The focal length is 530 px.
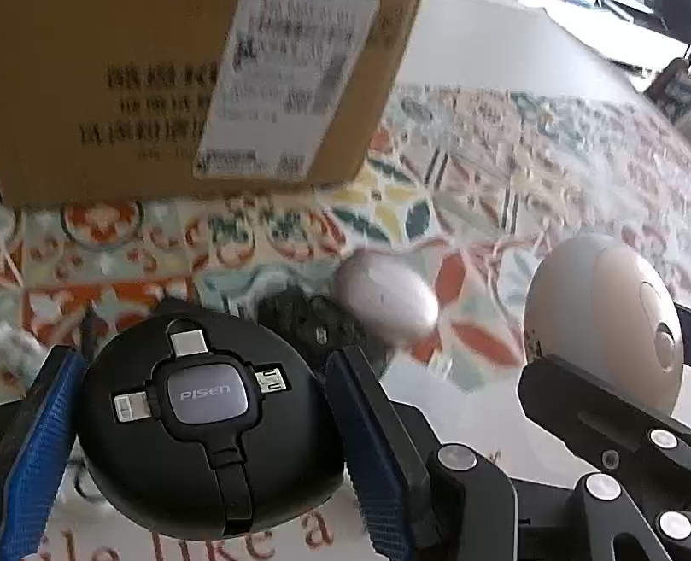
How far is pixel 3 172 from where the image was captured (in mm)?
238

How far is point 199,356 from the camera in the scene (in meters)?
0.108

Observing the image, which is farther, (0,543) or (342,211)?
(342,211)

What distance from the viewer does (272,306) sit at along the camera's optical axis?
0.841 feet

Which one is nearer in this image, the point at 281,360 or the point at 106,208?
the point at 281,360

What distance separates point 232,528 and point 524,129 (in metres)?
0.488

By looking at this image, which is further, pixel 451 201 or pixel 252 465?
pixel 451 201

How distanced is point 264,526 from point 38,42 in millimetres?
219

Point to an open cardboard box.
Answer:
(185, 44)

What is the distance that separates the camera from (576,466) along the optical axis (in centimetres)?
28.0

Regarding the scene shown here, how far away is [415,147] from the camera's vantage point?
0.415 m

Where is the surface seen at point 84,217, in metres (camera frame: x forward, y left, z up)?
(0.279, 0.151, 0.036)

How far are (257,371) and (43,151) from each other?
207mm

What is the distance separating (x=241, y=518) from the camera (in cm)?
9.7

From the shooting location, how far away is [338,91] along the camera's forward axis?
0.936 ft

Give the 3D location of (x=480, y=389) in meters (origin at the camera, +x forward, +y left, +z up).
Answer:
(0.291, -0.079, -0.062)

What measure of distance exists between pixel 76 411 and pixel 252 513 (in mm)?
42

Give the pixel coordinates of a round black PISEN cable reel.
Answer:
[206, 417]

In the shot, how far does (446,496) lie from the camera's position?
0.267 feet
